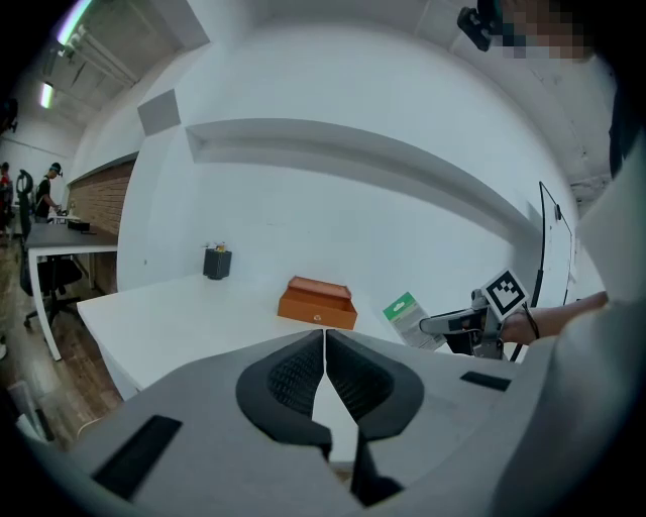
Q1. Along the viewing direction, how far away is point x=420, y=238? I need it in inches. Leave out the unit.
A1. 27.7

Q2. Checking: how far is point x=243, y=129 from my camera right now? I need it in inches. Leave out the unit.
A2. 23.2

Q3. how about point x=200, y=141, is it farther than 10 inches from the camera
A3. Yep

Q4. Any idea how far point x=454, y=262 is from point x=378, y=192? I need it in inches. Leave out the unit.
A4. 23.3

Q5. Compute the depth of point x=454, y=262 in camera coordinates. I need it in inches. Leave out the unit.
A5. 28.1

